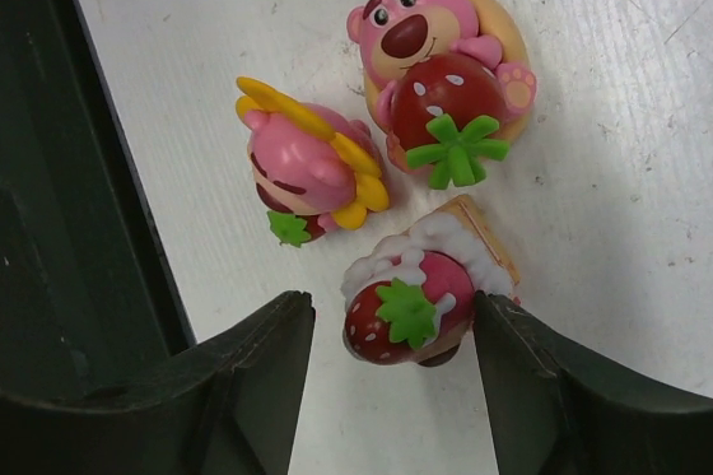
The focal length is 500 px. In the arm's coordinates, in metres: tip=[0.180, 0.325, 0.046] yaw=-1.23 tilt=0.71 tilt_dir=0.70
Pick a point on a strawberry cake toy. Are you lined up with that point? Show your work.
Strawberry cake toy: pixel (410, 292)
Going straight down, the gripper lands at: (384, 286)
Error right in the picture ≈ 0.013 m
Error up in the picture ≈ 0.006 m
Picture right, in the arm's axes = (cos(yaw), sin(yaw)) = (cos(-1.23), sin(-1.23)) = (0.334, -0.942)
Picture up, in the arm's axes = (-sin(yaw), cos(yaw)) = (0.942, 0.334)
Move = error right × picture right + error up × picture up = 0.013 × (0.334, -0.942) + 0.006 × (0.942, 0.334) = (0.010, -0.010) m
Goal = tip + move = (0.180, 0.325) + (0.010, -0.010) = (0.190, 0.315) m
Distance to move = √(0.010² + (-0.010)²) = 0.014 m
Lined up (within 0.02 m)? 0.014 < 0.02, so yes
